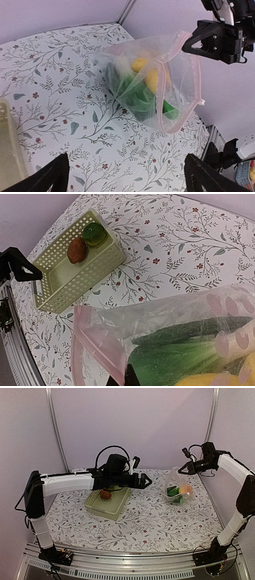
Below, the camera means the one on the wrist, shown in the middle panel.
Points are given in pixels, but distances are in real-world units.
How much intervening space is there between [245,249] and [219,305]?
146 millimetres

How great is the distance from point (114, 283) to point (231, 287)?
0.281 meters

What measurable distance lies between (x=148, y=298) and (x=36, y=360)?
404mm

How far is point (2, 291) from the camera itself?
0.752 m

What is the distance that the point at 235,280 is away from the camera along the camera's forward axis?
0.971 feet

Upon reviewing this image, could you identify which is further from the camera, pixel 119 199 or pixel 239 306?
pixel 119 199

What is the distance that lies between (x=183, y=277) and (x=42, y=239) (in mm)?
696

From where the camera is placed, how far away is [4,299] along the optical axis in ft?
2.219

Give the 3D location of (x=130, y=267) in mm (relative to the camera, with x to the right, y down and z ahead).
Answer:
(9, -57, 423)

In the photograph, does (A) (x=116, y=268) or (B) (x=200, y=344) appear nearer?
(B) (x=200, y=344)

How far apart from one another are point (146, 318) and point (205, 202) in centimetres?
38.1

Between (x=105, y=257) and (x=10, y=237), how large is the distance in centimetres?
62.3

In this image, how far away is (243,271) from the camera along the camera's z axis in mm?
294

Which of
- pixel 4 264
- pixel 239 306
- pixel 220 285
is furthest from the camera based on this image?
pixel 220 285

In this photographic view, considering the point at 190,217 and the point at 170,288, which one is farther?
the point at 190,217

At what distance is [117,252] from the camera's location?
395 mm

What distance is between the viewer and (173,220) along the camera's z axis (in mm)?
421

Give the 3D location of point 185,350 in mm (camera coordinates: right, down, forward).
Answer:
(98, 101, 257)

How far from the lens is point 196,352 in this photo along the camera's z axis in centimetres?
24.7

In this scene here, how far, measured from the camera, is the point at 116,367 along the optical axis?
0.277ft

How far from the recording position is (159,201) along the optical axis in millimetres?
473

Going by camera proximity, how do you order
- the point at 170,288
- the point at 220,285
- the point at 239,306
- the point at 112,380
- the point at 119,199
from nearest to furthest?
1. the point at 112,380
2. the point at 239,306
3. the point at 220,285
4. the point at 170,288
5. the point at 119,199

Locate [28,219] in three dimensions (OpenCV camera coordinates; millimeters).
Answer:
(-497, -350, 678)
